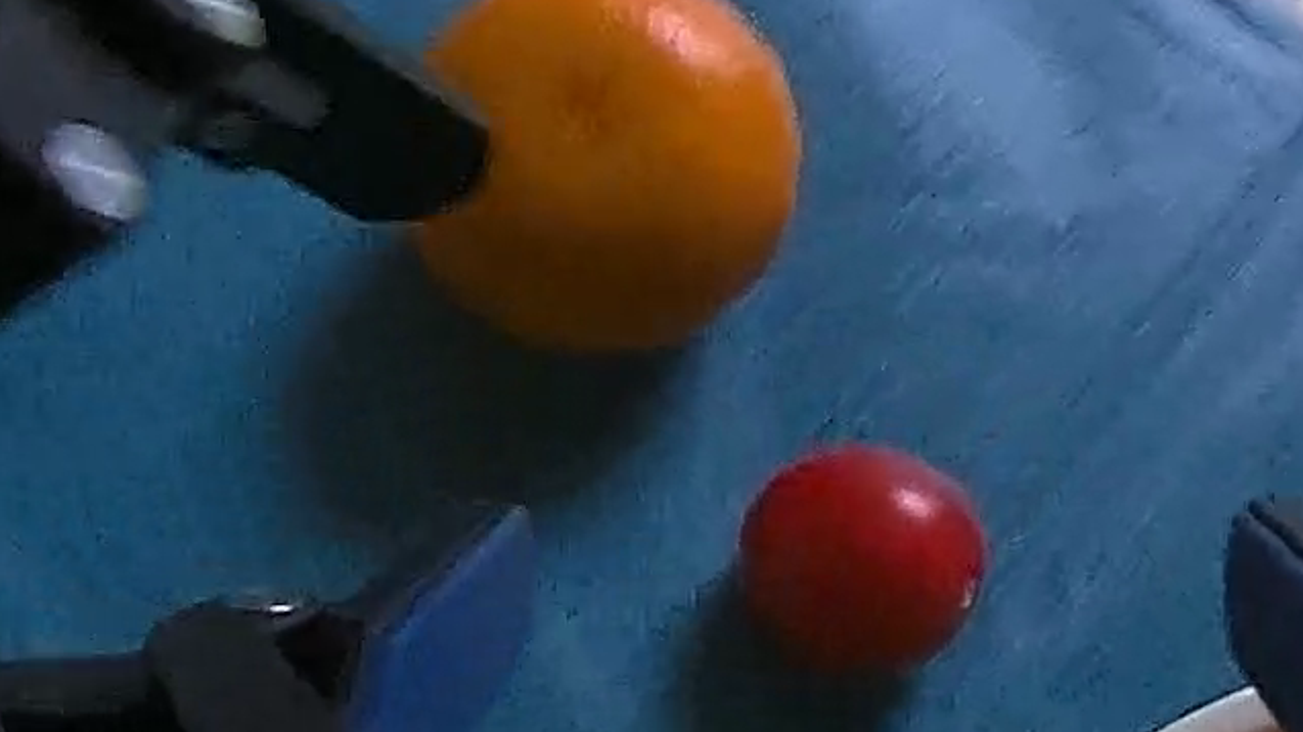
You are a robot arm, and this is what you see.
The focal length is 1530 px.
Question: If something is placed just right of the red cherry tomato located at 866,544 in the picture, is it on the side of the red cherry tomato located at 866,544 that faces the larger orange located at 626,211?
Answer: no

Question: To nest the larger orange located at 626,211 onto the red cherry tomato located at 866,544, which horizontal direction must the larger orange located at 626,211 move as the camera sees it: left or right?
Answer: right

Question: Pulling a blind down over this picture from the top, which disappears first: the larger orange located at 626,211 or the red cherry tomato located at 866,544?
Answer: the larger orange

